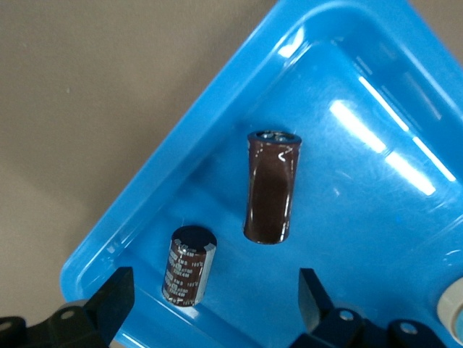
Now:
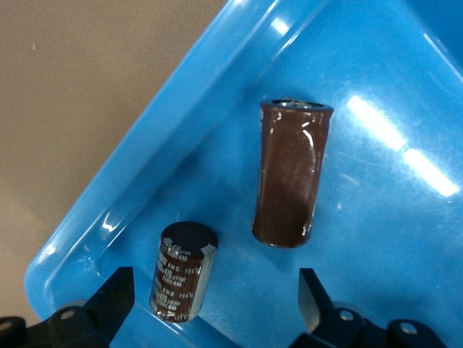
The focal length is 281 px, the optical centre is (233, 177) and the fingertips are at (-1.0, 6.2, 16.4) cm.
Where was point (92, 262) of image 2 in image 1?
[111, 261]
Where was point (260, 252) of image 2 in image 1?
[249, 248]
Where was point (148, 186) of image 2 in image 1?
[160, 200]
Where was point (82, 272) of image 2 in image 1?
[103, 270]
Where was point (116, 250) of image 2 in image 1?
[132, 251]
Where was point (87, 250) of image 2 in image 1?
[109, 251]
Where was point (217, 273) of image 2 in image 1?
[216, 266]
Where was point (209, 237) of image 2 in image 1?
[210, 237]
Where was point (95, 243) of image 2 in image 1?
[115, 246]
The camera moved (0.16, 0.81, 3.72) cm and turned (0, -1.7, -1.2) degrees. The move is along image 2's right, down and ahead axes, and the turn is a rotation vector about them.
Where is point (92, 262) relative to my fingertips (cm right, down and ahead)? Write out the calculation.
Match in image 1: (111, 261)
Lens distortion: small
With the camera's turn undone = (111, 261) rotated by (0, 1.7, 1.2) degrees = (119, 258)
Disparity in x = 119 - 92 = 27 px
Pixels from centre = 119 - 233 = -114 px
Depth = (focal length * move right - pixels from centre * move ahead) / disparity = (281 * 0.16 - (-114) * 3.72) / 27 = (44.96 - (-424.08)) / 27 = 469.04 / 27 = 17.4 cm
Right of the camera = (x - centre x) * depth / focal length = (92 - 233) * 17.4 / 281 = -8.7 cm
Down from the camera = (y - centre y) * depth / focal length = (262 - 177) * 17.4 / 281 = 5.3 cm
Offset = (right, down, depth) - fingertips = (-8.7, 5.3, 17.4) - (-1.0, 6.2, 16.4) = (-7.7, -0.9, 1.0) cm
Between the fingers? no
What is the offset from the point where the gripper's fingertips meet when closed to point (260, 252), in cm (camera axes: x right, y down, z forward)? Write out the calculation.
Match in image 1: (249, 248)
Lens distortion: small
With the camera's turn undone = (249, 248) rotated by (0, 1.7, 1.2) degrees = (256, 249)
Disparity in x = 256 - 260 = -4 px, too small to triangulate
Depth ~ 16.0 cm
Right of the camera = (x - centre x) * depth / focal length = (260 - 233) * 16.0 / 281 = 1.5 cm
Down from the camera = (y - centre y) * depth / focal length = (252 - 177) * 16.0 / 281 = 4.3 cm
Offset = (right, down, depth) - fingertips = (1.5, 4.3, 16.0) - (-1.0, 6.2, 16.4) = (2.5, -1.9, -0.4) cm
Between the fingers? no
